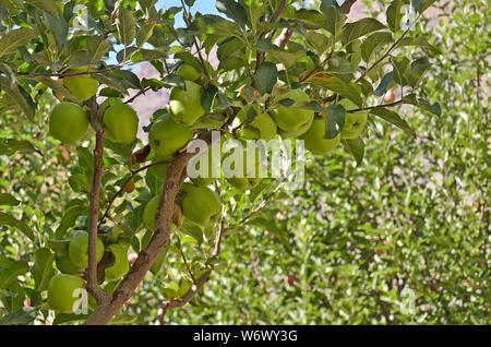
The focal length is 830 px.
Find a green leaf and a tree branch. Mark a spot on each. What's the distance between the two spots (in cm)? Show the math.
Green leaf: at (340, 88), depth ≈ 125.6 cm
Tree branch: at (95, 201), depth ≈ 128.6 cm
Offset across the image ≈ 41.5 cm
Depth offset = 128.6 - 125.6 = 3.0 cm
Straight-line distance = √(offset across the image² + depth offset²) = √(41.5² + 3.0²) = 41.6 cm
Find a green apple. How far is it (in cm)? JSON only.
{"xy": [294, 116], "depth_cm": 124.0}
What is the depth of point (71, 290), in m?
1.328
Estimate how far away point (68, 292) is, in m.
1.325
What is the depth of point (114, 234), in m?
1.425
